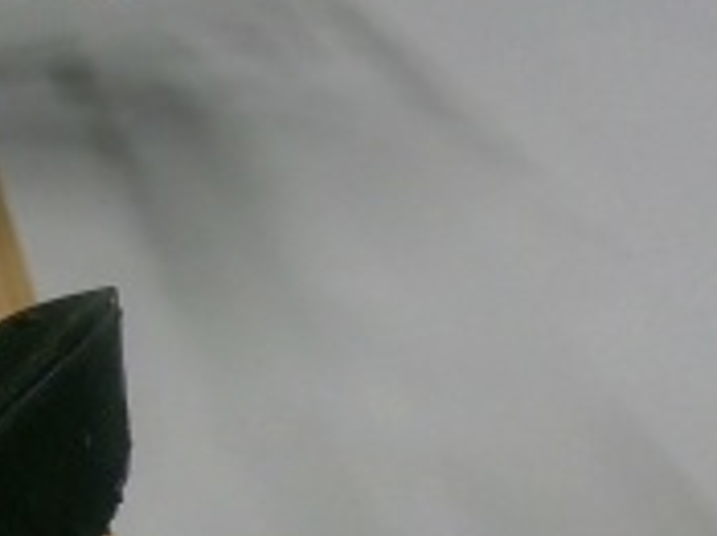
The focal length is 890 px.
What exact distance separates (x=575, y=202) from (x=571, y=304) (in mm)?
51

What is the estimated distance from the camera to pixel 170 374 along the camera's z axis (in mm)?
264

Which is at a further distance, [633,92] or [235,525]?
[633,92]

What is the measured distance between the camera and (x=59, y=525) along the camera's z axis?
3.02 inches

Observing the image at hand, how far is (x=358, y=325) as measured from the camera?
27.4 centimetres

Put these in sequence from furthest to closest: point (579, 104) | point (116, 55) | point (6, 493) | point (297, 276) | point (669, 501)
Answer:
point (116, 55)
point (579, 104)
point (297, 276)
point (669, 501)
point (6, 493)

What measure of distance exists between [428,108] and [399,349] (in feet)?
0.427

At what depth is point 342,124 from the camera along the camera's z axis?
13.91 inches

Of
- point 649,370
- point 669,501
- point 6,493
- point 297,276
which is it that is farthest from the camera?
point 297,276

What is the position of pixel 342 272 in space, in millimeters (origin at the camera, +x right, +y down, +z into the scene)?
(-5, 2, 292)

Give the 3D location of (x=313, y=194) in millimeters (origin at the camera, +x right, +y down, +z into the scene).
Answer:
(-16, -26, 323)

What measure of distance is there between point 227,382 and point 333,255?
61 millimetres

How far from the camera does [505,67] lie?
37.8 centimetres

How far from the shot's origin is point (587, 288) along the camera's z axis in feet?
0.914

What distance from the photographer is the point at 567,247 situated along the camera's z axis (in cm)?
29.3

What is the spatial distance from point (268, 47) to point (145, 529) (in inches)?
9.52

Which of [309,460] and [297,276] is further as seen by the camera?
[297,276]

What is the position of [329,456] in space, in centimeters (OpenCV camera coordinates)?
(-0.8, 5.1, 23.9)

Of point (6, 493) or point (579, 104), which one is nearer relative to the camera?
point (6, 493)

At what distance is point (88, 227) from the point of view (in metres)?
0.317

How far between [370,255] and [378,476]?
0.087 metres

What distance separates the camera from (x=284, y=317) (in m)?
0.279

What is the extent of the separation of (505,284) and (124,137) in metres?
0.168
